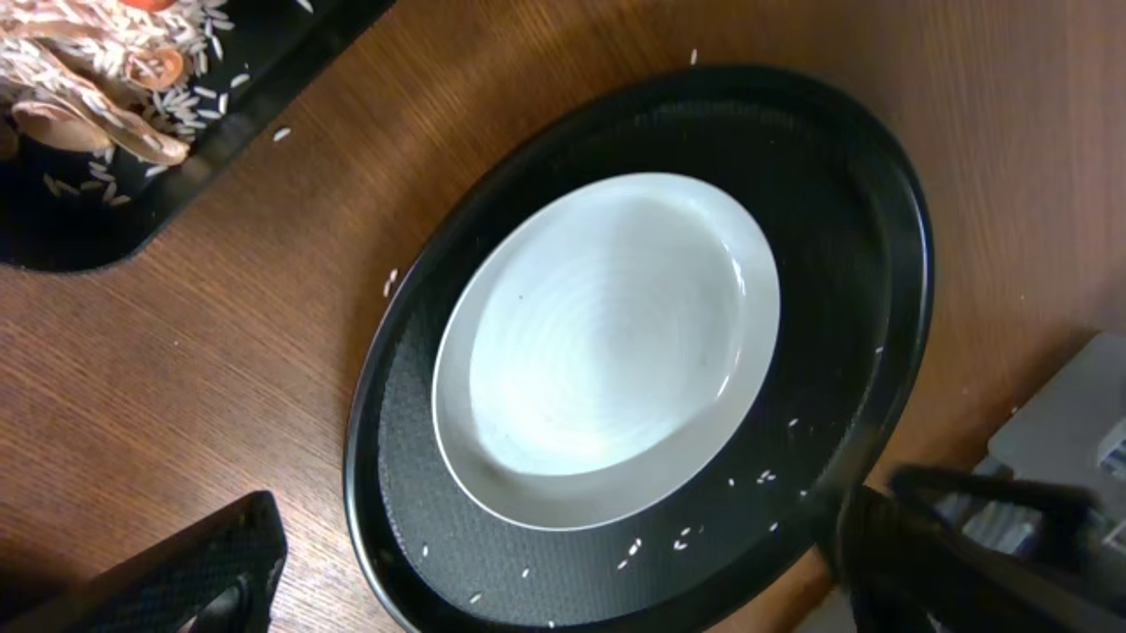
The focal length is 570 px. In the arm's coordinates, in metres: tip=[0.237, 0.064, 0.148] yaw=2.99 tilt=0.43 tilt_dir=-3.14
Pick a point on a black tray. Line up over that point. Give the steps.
Black tray: at (67, 234)
Where the gripper would land: (409, 273)
Offset right in the image ≈ -0.099 m
Offset up in the image ≈ 0.023 m
Image right, in the arm's axes = (cos(yaw), sin(yaw)) = (cos(2.99), sin(2.99)) = (-0.989, 0.151)
Image up, in the arm's axes = (-sin(yaw), cos(yaw)) = (-0.151, -0.989)
Move = offset right × image right + offset up × image up = -0.099 × (-0.989, 0.151) + 0.023 × (-0.151, -0.989) = (0.094, -0.038) m
New position = tip + move = (0.237, 0.064) + (0.094, -0.038) = (0.331, 0.026) m
Distance to move = √(0.094² + (-0.038)²) = 0.101 m
Lined up to begin with (within 0.02 m)? 0.101 ≥ 0.02, so no
